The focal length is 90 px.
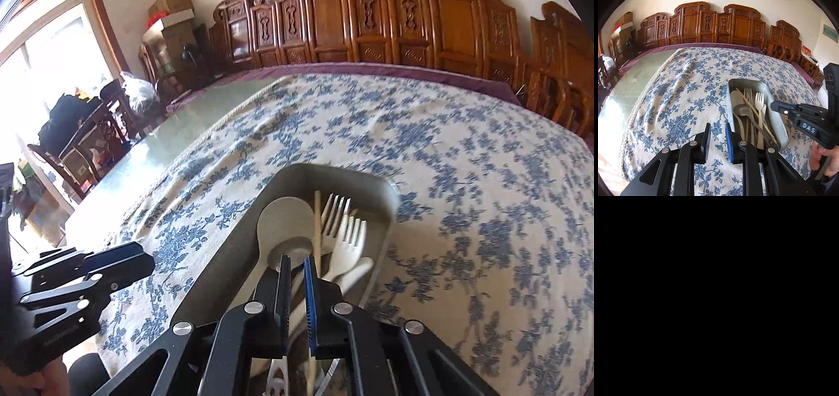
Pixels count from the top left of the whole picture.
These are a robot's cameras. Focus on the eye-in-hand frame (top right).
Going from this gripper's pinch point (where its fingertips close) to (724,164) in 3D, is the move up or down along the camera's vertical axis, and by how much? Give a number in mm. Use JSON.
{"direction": "down", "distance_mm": 95}

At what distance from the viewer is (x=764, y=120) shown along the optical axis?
22.7 centimetres

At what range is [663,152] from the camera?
63mm

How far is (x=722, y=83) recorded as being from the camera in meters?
0.328

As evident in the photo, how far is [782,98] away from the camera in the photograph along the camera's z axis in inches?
12.02

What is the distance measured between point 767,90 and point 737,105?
0.346ft

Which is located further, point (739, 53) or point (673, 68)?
point (739, 53)

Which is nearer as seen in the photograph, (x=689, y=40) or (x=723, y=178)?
(x=723, y=178)

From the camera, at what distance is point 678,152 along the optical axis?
70mm

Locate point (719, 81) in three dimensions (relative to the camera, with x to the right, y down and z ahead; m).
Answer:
(0.003, -0.079, 0.334)

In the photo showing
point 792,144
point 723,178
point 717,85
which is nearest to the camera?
point 723,178

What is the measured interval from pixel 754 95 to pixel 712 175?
0.849ft

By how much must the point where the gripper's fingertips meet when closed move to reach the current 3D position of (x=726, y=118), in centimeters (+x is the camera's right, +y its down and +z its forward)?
(2.3, 0.6, 10.7)

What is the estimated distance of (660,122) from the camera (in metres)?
0.213

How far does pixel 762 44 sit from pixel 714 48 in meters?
0.911

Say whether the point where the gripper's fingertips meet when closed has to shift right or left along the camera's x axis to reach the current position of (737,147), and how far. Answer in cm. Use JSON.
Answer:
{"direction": "right", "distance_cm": 1.8}

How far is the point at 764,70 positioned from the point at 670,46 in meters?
1.215

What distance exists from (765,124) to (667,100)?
0.296 meters

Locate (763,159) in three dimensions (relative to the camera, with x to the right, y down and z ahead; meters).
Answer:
(0.039, 0.049, 0.062)

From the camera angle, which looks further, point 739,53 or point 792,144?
point 739,53

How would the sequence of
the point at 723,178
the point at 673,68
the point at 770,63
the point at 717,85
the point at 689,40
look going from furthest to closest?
the point at 689,40 > the point at 770,63 > the point at 673,68 > the point at 717,85 > the point at 723,178

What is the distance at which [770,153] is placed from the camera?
6.0 centimetres

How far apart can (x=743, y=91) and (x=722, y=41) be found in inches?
44.15

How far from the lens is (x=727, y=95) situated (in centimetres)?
22.9

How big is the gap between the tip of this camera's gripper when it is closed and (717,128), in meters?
0.092

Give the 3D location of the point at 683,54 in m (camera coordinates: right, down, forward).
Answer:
(-0.206, -0.288, 0.470)

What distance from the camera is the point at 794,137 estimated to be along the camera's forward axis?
7.91 inches
